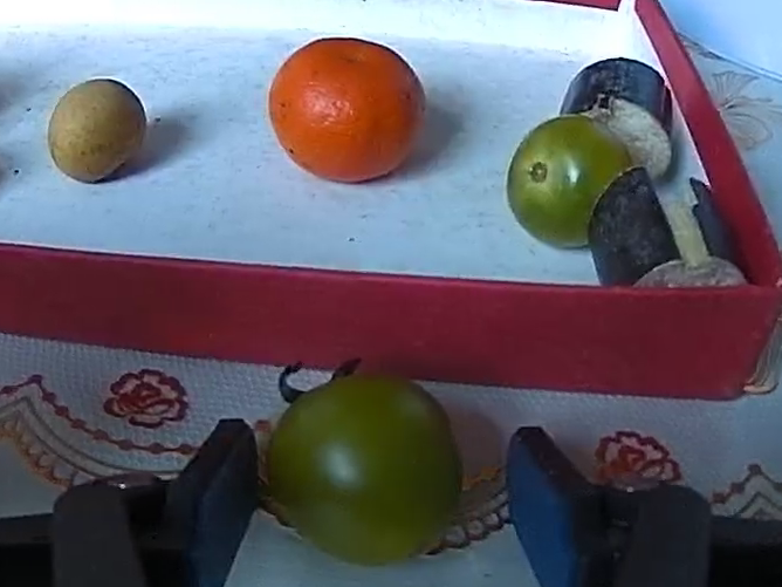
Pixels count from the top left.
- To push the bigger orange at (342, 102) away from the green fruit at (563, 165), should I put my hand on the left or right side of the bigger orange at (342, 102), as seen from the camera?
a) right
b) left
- a
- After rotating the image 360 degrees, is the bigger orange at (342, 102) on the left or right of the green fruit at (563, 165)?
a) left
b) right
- a
